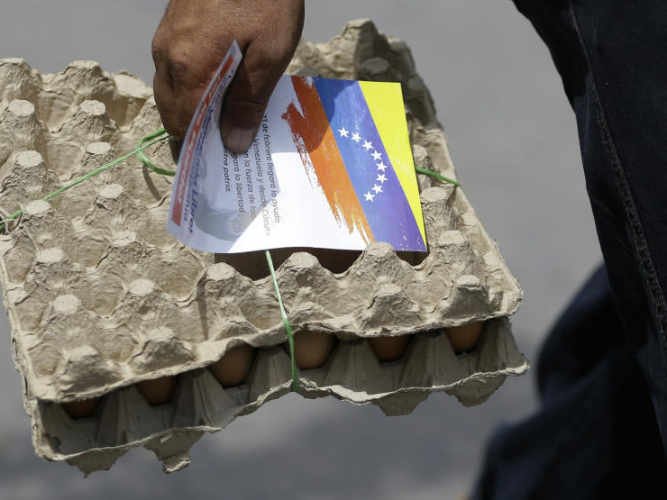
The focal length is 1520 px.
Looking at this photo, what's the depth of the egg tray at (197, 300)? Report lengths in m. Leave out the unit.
0.834

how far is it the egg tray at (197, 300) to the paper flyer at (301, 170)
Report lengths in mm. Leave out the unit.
116

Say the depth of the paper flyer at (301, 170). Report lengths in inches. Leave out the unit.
35.5

